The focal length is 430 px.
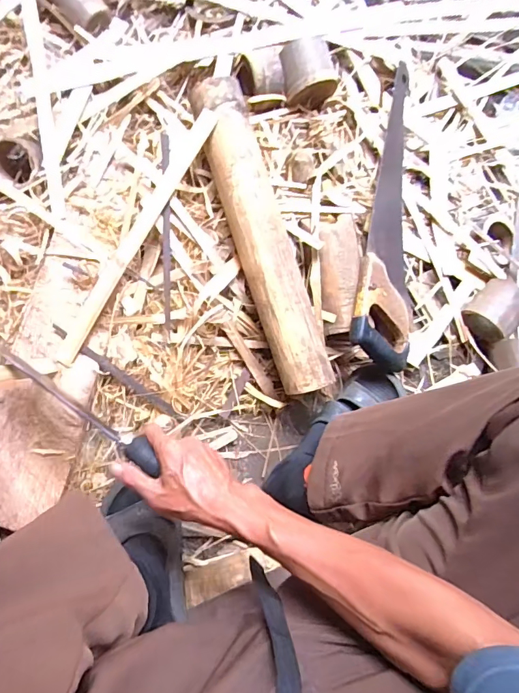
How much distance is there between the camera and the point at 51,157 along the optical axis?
0.619 metres

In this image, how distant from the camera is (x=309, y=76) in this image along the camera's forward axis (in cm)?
65.2

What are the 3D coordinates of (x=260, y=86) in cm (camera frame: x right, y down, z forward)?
(0.2, -39.9, 66.2)

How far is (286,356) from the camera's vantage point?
584 millimetres

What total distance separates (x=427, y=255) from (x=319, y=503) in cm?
43.1

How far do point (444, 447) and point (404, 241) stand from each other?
1.323ft

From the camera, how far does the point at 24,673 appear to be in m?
0.204

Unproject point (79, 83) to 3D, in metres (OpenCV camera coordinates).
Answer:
(-0.271, -0.396, 0.649)

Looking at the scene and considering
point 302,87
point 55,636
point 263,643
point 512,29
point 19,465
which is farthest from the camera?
point 512,29

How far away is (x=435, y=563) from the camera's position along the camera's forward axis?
14.51 inches

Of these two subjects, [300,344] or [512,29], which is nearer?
[300,344]

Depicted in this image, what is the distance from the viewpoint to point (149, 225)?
579 mm

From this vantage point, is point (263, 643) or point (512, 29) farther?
point (512, 29)

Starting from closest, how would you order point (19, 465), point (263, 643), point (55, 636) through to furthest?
point (55, 636), point (263, 643), point (19, 465)

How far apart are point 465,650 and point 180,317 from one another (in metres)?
0.462

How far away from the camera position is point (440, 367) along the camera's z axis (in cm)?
70.3

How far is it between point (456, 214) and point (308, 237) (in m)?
0.280

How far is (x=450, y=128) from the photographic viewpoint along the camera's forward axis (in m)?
0.733

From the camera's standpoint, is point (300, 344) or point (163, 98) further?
point (163, 98)

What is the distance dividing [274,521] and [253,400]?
0.269 metres

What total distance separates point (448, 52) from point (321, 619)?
87.0 cm

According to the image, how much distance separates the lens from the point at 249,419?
66.5cm

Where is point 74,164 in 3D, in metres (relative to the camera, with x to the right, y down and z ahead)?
(-0.269, -0.263, 0.625)
